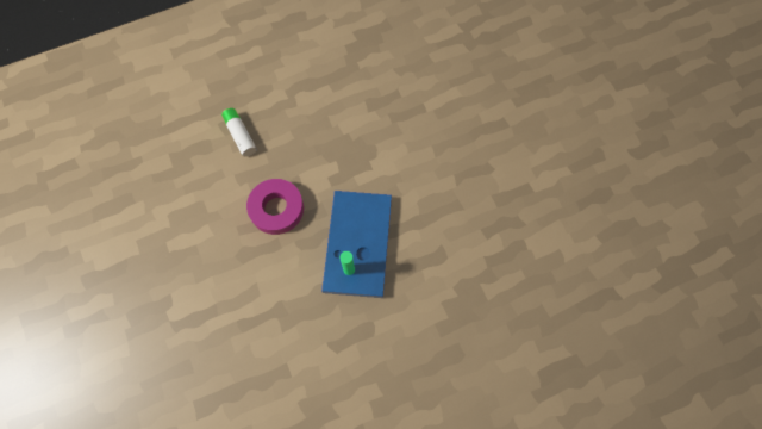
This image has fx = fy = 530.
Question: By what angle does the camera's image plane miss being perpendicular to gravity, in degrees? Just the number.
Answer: 20

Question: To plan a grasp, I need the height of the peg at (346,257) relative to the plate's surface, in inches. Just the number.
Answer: 2

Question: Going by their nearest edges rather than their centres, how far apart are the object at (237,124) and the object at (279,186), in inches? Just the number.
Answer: 2

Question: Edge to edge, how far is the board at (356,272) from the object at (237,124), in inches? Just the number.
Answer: 5

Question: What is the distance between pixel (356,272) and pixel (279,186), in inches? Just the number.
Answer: 6

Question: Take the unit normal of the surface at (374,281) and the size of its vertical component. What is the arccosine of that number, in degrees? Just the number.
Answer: 0

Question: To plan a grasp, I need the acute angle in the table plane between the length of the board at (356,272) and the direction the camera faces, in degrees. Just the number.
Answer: 5

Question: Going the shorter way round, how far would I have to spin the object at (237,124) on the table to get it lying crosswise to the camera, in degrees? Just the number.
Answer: 61

